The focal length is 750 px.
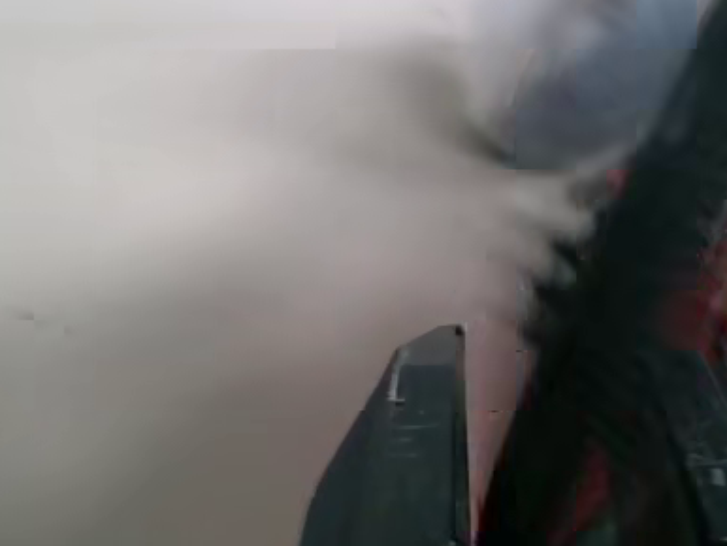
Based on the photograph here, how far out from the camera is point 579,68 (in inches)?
7.90

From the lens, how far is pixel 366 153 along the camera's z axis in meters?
0.217

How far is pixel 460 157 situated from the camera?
0.749ft

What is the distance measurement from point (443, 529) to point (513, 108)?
0.174 meters

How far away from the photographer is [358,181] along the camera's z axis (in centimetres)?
20.8

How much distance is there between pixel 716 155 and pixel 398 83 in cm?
17.0

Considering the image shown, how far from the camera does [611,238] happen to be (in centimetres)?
8.7

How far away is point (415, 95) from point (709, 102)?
0.163 m

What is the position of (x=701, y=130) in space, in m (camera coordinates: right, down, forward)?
(0.040, -0.017, 0.084)

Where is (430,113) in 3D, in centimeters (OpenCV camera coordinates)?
(2.2, -5.1, 23.8)

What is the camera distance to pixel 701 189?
0.272ft

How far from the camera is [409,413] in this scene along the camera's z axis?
3.09 inches

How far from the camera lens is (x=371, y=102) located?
233 mm

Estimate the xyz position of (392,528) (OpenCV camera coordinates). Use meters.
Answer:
(0.003, 0.022, 0.064)

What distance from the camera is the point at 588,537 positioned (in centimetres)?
7.3

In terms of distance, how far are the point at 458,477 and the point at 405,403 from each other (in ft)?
0.042
